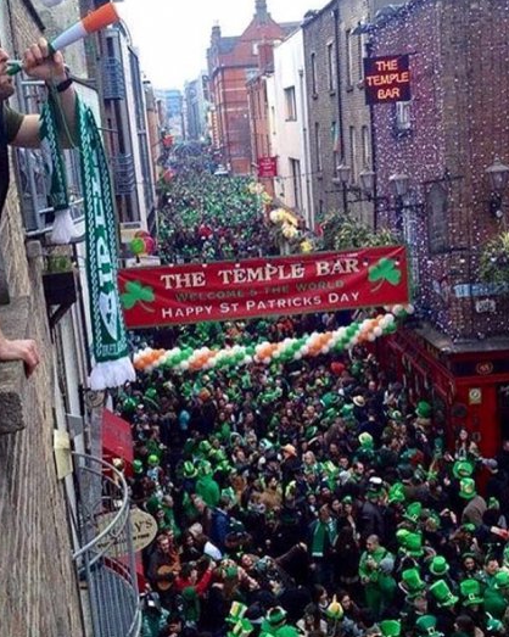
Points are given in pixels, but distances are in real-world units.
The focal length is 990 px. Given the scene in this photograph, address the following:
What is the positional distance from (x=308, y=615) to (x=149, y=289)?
23.5 ft

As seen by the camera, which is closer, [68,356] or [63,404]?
[63,404]

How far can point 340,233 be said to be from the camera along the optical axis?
22.9 meters

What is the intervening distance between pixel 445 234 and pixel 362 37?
8318mm

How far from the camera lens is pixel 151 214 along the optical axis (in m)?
45.6

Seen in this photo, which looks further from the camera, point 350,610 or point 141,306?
point 141,306

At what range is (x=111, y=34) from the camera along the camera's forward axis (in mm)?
33483

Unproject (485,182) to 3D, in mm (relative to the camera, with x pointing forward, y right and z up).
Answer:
(18157, 4236, 2502)

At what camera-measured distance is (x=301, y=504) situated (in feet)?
44.3

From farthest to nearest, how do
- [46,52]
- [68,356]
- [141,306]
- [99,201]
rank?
[141,306]
[68,356]
[99,201]
[46,52]

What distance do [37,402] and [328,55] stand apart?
27167mm

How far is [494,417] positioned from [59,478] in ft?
42.7

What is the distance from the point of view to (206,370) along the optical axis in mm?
20234

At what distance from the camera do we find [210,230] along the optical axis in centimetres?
4202

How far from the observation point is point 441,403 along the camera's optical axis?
1911 centimetres

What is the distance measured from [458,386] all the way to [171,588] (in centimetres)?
844

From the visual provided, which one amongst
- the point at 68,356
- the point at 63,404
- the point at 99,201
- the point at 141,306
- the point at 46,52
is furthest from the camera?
the point at 141,306

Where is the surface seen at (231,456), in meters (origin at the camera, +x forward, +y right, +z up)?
(16.57, -0.38, -2.32)

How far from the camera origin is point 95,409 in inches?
633

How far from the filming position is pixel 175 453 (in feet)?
58.9

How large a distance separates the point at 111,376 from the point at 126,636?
217cm

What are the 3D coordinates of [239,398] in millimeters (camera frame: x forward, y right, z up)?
(19754, -305, -1612)

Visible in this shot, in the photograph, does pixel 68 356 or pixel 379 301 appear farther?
pixel 379 301
